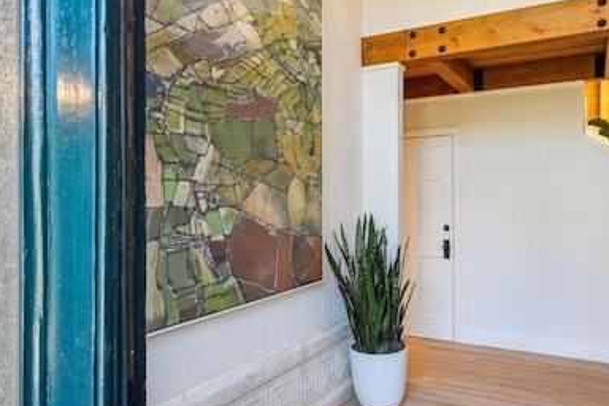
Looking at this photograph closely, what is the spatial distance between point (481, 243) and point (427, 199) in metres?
0.67

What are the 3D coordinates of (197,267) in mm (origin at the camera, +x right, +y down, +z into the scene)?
(-441, 270, 2016)

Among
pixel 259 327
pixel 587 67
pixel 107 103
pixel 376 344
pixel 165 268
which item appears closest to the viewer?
pixel 107 103

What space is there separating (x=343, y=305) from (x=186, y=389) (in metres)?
1.37

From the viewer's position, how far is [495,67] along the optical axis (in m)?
4.19

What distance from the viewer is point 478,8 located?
2.93 meters

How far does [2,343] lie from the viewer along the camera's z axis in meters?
0.56

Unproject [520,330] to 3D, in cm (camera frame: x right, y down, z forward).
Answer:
(193, 114, 400)

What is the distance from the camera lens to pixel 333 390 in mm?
2981

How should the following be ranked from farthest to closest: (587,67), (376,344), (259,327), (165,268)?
1. (587,67)
2. (376,344)
3. (259,327)
4. (165,268)

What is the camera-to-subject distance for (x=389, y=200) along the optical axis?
3266 mm

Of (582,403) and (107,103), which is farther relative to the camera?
(582,403)

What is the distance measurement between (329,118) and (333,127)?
0.26 ft

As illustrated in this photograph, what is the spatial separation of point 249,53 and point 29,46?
74.3 inches

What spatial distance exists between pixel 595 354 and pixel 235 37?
146 inches

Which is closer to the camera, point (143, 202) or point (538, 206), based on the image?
point (143, 202)

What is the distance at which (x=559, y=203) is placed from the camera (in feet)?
12.7

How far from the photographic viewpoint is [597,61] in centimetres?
369

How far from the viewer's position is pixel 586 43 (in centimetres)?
316

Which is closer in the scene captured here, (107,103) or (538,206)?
(107,103)

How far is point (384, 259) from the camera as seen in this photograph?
3010mm

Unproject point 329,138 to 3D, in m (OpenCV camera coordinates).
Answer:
(0.17, -0.41, 3.00)

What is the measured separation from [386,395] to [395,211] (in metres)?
1.20
